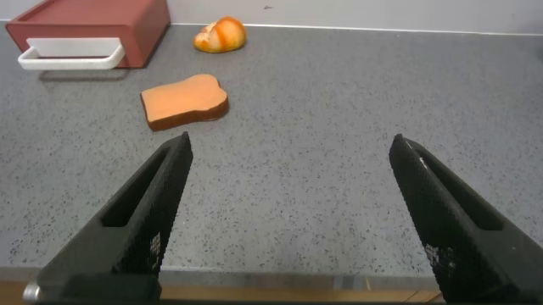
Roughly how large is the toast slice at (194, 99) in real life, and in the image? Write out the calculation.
Real size ≈ 11.4 cm
Endpoints: (145, 112), (225, 92)
Size in pixels = √((225 − 145)² + (112 − 92)²) = 82 px
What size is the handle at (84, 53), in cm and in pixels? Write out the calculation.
Real size ≈ 15.6 cm
Endpoints: (21, 54), (124, 53)
Size in pixels = √((124 − 21)² + (54 − 53)²) = 103 px
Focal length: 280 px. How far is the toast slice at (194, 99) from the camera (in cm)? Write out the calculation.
Distance = focal length × real size / size in pixels = 280 × 11.4 / 82 = 38.9 cm
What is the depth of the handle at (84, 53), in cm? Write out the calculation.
Distance = focal length × real size / size in pixels = 280 × 15.6 / 103 = 42.4 cm
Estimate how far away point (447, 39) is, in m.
0.606
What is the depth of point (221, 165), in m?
0.339
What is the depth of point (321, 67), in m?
0.508
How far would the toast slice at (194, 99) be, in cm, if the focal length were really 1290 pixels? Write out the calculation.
Distance = focal length × real size / size in pixels = 1290 × 11.4 / 82 = 179.3 cm
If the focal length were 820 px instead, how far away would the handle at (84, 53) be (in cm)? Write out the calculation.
Distance = focal length × real size / size in pixels = 820 × 15.6 / 103 = 124.2 cm
